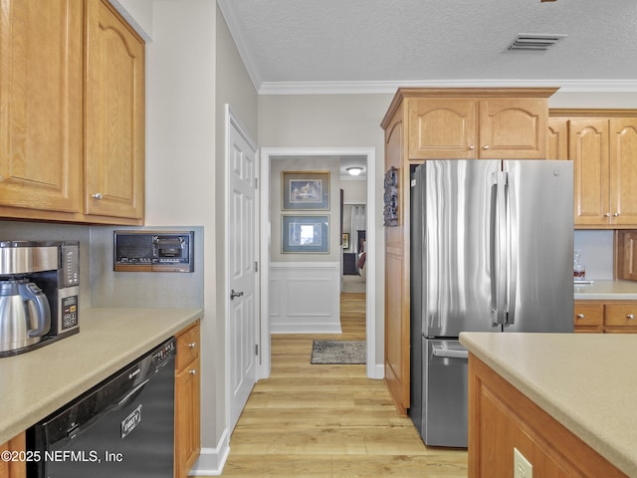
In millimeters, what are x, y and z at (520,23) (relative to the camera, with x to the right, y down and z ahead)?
(1290, -1379, 2363)

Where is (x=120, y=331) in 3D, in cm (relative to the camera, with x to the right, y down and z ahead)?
(-80, 37, 150)

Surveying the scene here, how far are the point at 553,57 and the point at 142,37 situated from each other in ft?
9.40

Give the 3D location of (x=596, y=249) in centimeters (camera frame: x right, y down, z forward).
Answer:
(250, 9, 331)

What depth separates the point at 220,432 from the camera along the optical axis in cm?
204

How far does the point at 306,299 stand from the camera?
15.6 ft

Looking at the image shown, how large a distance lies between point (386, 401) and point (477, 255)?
4.47 ft

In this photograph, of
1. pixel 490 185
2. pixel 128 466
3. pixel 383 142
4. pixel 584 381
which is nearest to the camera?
pixel 584 381

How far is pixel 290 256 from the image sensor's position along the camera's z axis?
4789 millimetres

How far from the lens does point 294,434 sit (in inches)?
92.4

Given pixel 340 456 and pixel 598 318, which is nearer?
pixel 340 456

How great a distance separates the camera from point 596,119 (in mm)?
2977

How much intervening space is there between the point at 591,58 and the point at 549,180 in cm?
140

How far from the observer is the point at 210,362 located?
1952 mm

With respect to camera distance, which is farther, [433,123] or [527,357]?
[433,123]

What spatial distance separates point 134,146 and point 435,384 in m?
2.13

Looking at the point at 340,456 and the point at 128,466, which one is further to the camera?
the point at 340,456

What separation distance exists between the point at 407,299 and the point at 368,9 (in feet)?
6.02

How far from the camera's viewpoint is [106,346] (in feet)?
4.24

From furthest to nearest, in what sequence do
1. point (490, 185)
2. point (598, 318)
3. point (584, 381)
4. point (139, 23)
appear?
1. point (598, 318)
2. point (490, 185)
3. point (139, 23)
4. point (584, 381)

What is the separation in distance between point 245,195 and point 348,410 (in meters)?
1.73

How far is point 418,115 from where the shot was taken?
8.14 ft

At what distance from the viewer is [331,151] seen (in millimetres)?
3312
